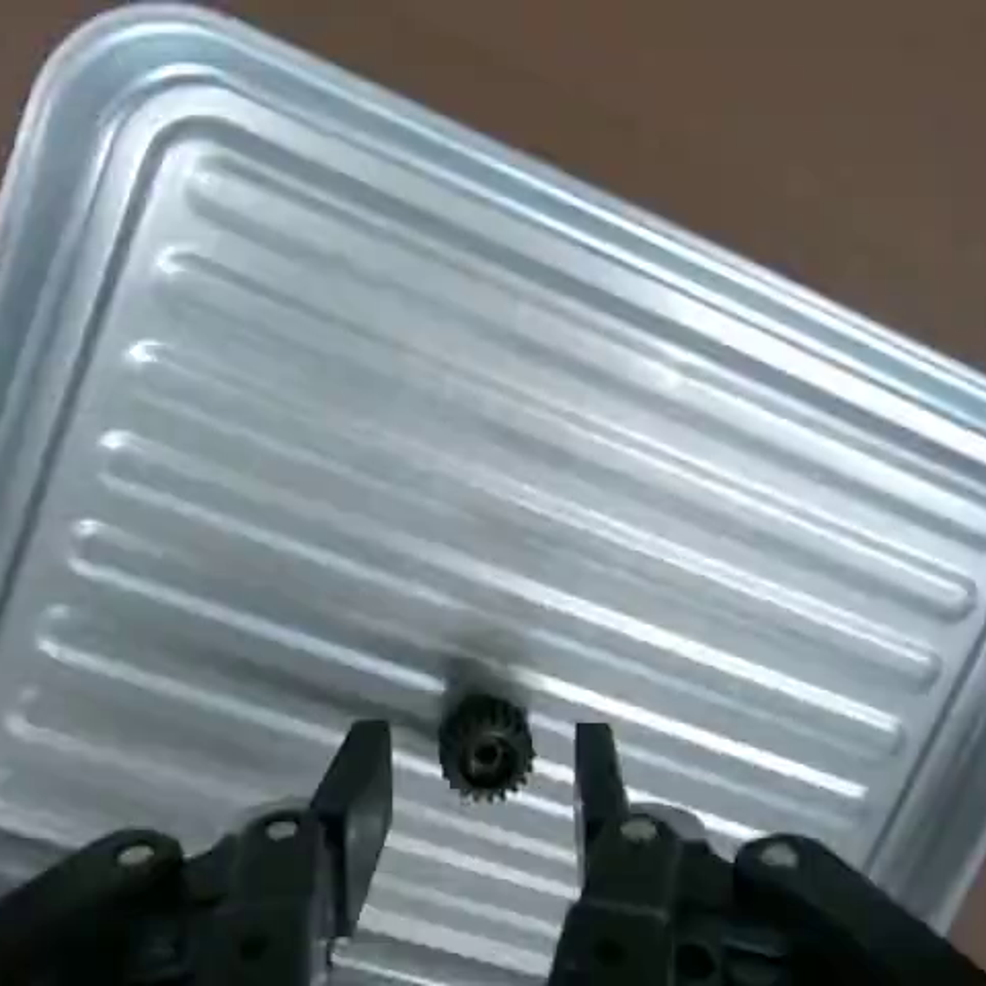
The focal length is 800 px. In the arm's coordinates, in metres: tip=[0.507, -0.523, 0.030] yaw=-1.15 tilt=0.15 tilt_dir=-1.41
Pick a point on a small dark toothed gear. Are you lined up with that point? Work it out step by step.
Small dark toothed gear: pixel (485, 740)
Going straight down, the gripper lands at: (477, 715)
Error right in the picture: about 0.001 m
Error up in the picture: about -0.005 m
Picture right, in the arm's axes = (cos(yaw), sin(yaw)) = (cos(-1.15), sin(-1.15)) = (0.408, -0.913)
Picture up, in the arm's axes = (-sin(yaw), cos(yaw)) = (0.913, 0.408)
Move = error right * picture right + error up * picture up = 0.001 * (0.408, -0.913) + (-0.005) * (0.913, 0.408) = (-0.004, -0.003) m
Goal = tip + move = (0.507, -0.523) + (-0.004, -0.003) = (0.503, -0.526) m
Length of the move = sqrt((-0.004)^2 + (-0.003)^2) = 0.005 m
Lined up (within 0.02 m)? 0.005 < 0.02, so yes
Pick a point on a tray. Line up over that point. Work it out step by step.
Tray: pixel (333, 409)
Going straight down, the gripper lands at: (477, 715)
Error right in the picture: about -0.030 m
Error up in the picture: about 0.068 m
Picture right, in the arm's axes = (cos(yaw), sin(yaw)) = (cos(-1.15), sin(-1.15)) = (0.408, -0.913)
Picture up, in the arm's axes = (-sin(yaw), cos(yaw)) = (0.913, 0.408)
Move = error right * picture right + error up * picture up = -0.030 * (0.408, -0.913) + 0.068 * (0.913, 0.408) = (0.050, 0.055) m
Goal = tip + move = (0.507, -0.523) + (0.050, 0.055) = (0.557, -0.468) m
Length of the move = sqrt(0.050^2 + 0.055^2) = 0.074 m
Lined up before moving (within 0.02 m)? 0.074 >= 0.02, so no
